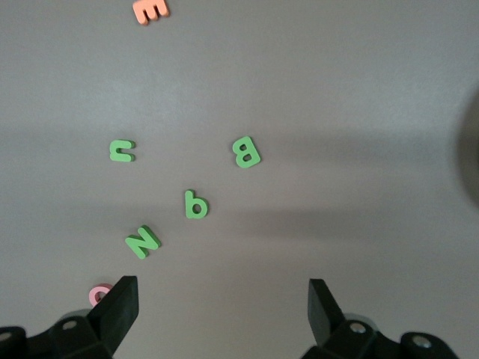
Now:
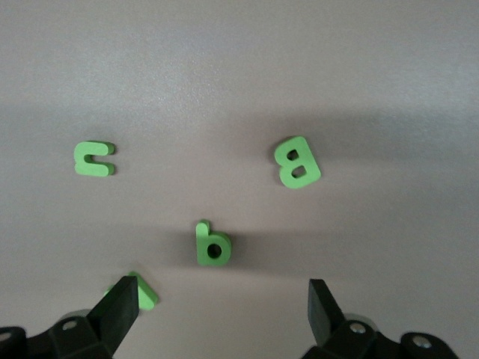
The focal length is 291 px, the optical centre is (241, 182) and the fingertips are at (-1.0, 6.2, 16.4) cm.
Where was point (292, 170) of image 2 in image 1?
[243, 156]
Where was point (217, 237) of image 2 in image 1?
[198, 199]
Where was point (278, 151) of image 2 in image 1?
[234, 145]
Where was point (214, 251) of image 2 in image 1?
[197, 208]
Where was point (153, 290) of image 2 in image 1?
[156, 237]
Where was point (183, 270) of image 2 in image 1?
[177, 222]
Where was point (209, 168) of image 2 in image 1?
[193, 156]
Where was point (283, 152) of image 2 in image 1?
[237, 146]
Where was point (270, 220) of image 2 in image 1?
[231, 188]
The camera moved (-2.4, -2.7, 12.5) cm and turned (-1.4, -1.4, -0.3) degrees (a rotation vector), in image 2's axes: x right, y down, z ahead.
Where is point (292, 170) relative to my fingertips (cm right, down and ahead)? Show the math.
Match in image 1: (243, 156)
Lens distortion: small
With the camera's turn undone = (243, 156) rotated by (1.4, 1.4, 0.3) degrees = (250, 149)
Shift in x = 250 - 292 = -42 px
Pixels from centre = 250 - 241 = 9 px
Depth = (focal length * move right - pixels from centre * move ahead) / shift = (291 * (-2.4) - 9 * 12.5) / (-42) = (-698.4 - 112.5) / (-42) = -810.9 / (-42) = 19.3 cm
Right of the camera = (x - centre x) * depth / focal length = (292 - 241) * 19.3 / 291 = 3.4 cm
Down from the camera = (y - centre y) * depth / focal length = (170 - 182) * 19.3 / 291 = -0.8 cm
Offset = (right, down, depth) - fingertips = (3.4, -0.8, 19.3) - (-1.0, 6.2, 16.4) = (4.4, -7.0, 2.9) cm
Between the fingers? no
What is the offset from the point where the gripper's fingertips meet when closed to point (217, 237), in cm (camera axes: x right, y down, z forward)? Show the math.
Match in image 1: (198, 199)
Lens distortion: small
With the camera's turn undone = (198, 199) rotated by (1.4, 1.4, 0.3) degrees = (205, 192)
Shift in y = 192 - 237 = -45 px
Pixels from centre = 192 - 182 = 10 px
Depth = (focal length * move down - pixels from centre * move ahead) / shift = (291 * (-2.7) - 10 * 12.5) / (-45) = (-785.7 - 125) / (-45) = -910.7 / (-45) = 20.2 cm
Right of the camera = (x - centre x) * depth / focal length = (217 - 241) * 20.2 / 291 = -1.7 cm
Down from the camera = (y - centre y) * depth / focal length = (237 - 182) * 20.2 / 291 = 3.8 cm
Offset = (right, down, depth) - fingertips = (-1.7, 3.8, 20.2) - (-1.0, 6.2, 16.4) = (-0.7, -2.4, 3.8) cm
Between the fingers? no
